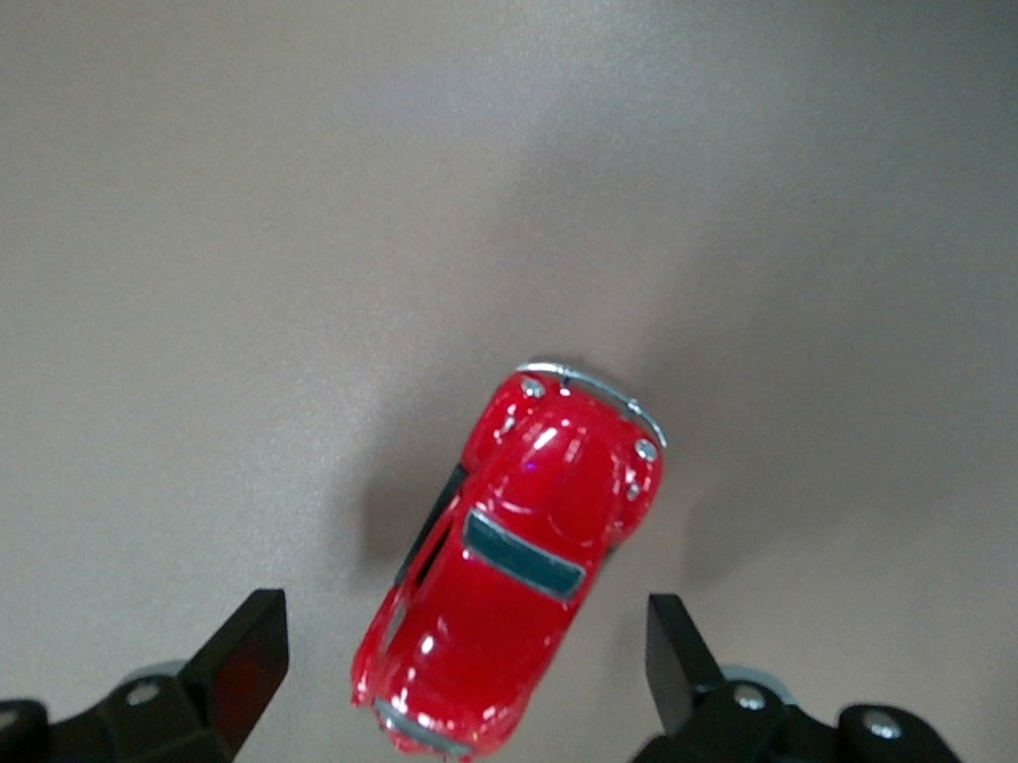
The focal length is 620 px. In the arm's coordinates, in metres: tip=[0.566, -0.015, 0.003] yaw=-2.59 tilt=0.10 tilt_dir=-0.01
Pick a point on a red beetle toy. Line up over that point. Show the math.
Red beetle toy: at (557, 477)
Spot straight below the gripper: (472, 607)
Gap right in the picture ≈ 0.023 m
Gap up in the picture ≈ 0.039 m
Picture right, in the arm's axes = (cos(yaw), sin(yaw)) = (cos(-2.59), sin(-2.59)) = (-0.852, -0.524)
Picture up, in the arm's axes = (-sin(yaw), cos(yaw)) = (0.524, -0.852)
Move = gap right × picture right + gap up × picture up = 0.023 × (-0.852, -0.524) + 0.039 × (0.524, -0.852) = (0.001, -0.045) m
Goal = tip + move = (0.566, -0.015) + (0.001, -0.045) = (0.567, -0.060) m
Distance to move = √(0.001² + (-0.045)²) = 0.045 m
Lined up already (within 0.02 m)? 0.045 ≥ 0.02, so no
